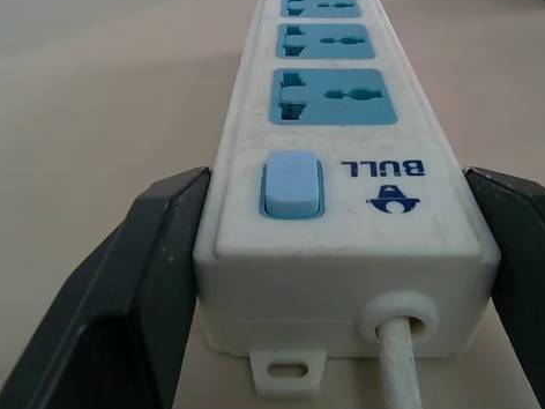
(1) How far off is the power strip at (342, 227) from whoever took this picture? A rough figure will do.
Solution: 0.08 meters
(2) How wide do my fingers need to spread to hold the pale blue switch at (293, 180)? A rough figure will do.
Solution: 0.01 meters
